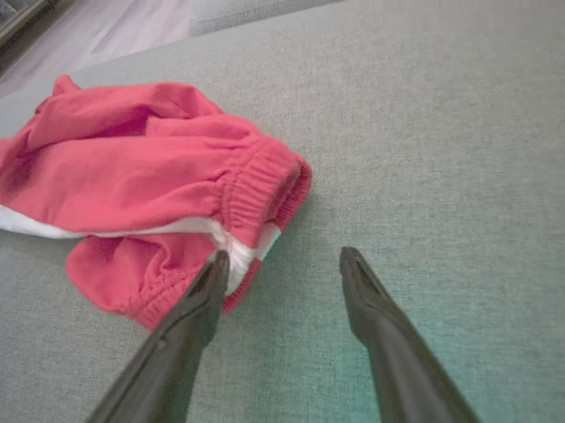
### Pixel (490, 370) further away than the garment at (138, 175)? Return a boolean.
False

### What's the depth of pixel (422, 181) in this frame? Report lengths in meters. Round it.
Approximately 0.16 m

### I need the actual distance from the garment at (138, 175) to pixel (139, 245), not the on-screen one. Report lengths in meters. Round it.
Approximately 0.04 m

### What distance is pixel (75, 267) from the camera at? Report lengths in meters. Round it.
Approximately 0.15 m

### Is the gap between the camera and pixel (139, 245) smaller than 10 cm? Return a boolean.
False

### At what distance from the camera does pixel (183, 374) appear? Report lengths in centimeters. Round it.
Approximately 7 cm

